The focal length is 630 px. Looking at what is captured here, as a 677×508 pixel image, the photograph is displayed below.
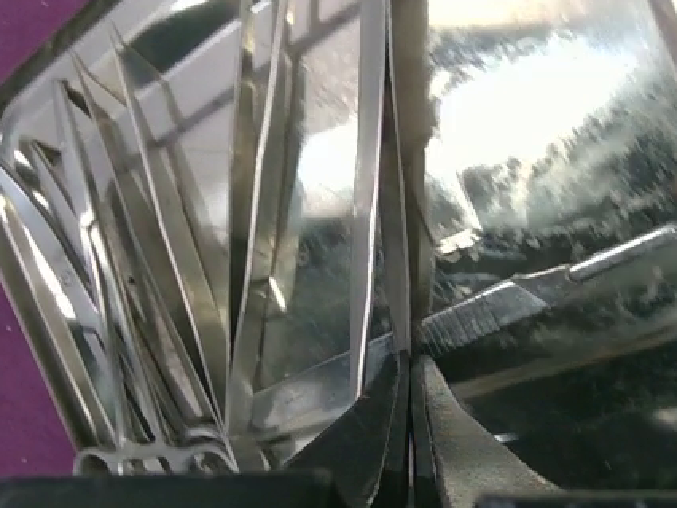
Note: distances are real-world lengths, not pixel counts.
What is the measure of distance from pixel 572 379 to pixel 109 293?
0.14 metres

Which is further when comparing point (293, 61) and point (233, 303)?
point (233, 303)

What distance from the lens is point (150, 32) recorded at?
0.18 metres

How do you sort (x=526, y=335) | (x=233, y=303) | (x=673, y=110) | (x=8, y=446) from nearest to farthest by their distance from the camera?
(x=673, y=110) < (x=526, y=335) < (x=233, y=303) < (x=8, y=446)

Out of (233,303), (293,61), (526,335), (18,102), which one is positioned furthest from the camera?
(18,102)

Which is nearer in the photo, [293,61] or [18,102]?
[293,61]

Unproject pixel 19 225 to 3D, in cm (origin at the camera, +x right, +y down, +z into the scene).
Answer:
(-10.4, -0.9, 22.1)

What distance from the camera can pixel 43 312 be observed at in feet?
0.73

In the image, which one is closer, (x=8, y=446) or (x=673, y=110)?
(x=673, y=110)

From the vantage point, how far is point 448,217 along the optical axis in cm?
13.9

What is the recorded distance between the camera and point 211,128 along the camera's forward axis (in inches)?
6.75

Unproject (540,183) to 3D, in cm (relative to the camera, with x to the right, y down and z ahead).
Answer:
(4.2, -1.5, 12.7)

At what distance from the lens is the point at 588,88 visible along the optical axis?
0.12 metres

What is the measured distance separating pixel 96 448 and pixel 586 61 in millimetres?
192

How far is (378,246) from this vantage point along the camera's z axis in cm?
14.9

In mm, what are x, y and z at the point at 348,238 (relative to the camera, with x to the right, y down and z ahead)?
(3, -4, 154)

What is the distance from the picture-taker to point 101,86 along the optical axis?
19.0 cm

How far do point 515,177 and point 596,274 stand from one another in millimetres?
26

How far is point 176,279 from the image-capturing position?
0.19 meters

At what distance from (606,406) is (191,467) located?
0.408 feet

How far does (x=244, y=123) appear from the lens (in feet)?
0.54

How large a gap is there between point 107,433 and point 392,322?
0.12 m

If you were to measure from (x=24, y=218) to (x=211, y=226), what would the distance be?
0.08 meters
